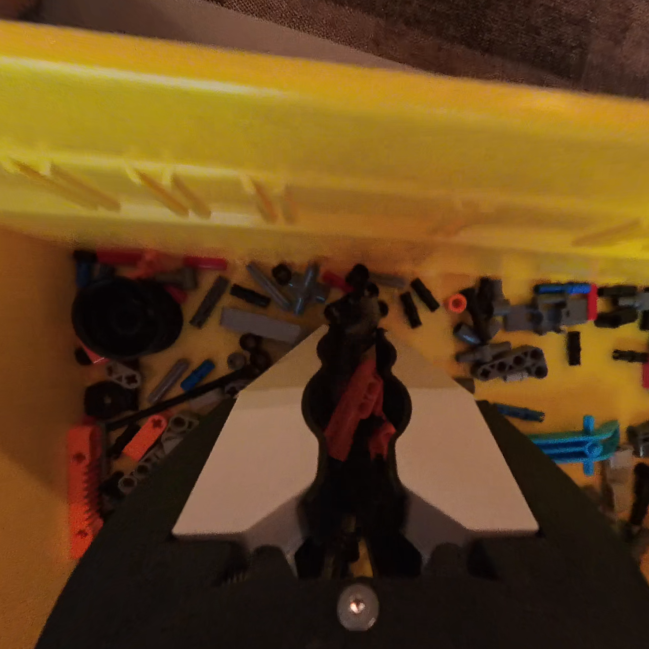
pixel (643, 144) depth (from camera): 6 cm
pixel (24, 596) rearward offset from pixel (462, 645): 8 cm
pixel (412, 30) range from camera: 85 cm
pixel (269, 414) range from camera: 9 cm
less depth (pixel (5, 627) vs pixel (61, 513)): pixel (5, 627)
